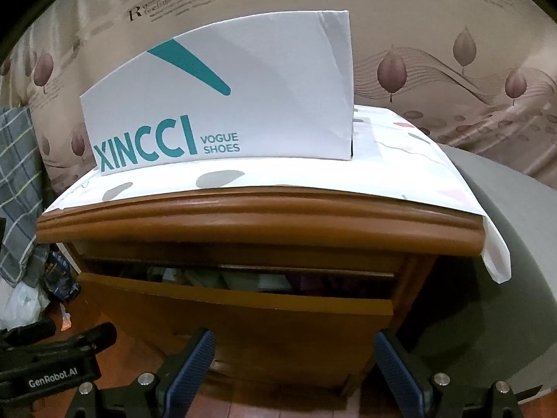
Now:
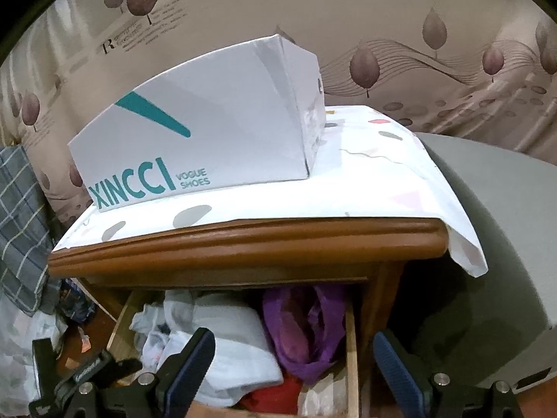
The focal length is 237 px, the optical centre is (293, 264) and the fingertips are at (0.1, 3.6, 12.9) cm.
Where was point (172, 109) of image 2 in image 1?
[214, 62]
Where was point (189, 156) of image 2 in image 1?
[222, 117]
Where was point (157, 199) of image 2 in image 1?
[172, 163]
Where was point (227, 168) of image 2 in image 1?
[264, 136]
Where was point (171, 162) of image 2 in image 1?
[199, 122]
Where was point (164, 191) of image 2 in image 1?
[182, 155]
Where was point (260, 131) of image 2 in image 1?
[307, 103]
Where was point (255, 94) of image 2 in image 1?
[311, 64]
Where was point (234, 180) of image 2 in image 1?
[268, 151]
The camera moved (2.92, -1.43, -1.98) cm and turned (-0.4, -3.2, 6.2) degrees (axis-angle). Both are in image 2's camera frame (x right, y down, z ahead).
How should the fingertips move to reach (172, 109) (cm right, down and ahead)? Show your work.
In image 1: (214, 62)
Lens distortion: too large to triangulate
Depth ≈ 13.2 cm
Right of the camera ≈ -9.1 cm
Down from the camera ≈ -11.6 cm
Offset = (right, down, depth) - fingertips = (-9.1, -11.6, 13.2) - (0.1, 3.6, 12.9) = (-9.2, -15.2, 0.3) cm
Between the fingers? no
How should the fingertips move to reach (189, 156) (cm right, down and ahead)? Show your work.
In image 1: (222, 117)
Lens distortion: noticeable, but triangulation still works here
Without the rotation = (222, 117) rotated by (0.4, 3.2, -6.2) degrees = (221, 125)
Shift in x = 221 - 189 = 32 px
Pixels from centre = 221 - 293 = -72 px
Depth = (focal length × move right - pixels from centre × move ahead) / shift = (237 × 2.92 - (-72) × (-1.98)) / 32 = (692.04 - 142.56) / 32 = 549.48 / 32 = 17.2 cm
Right of the camera ≈ -8.8 cm
Down from the camera ≈ -9.2 cm
Offset = (right, down, depth) - fingertips = (-8.8, -9.2, 17.2) - (0.1, 3.6, 12.9) = (-8.9, -12.8, 4.3) cm
Between the fingers? no
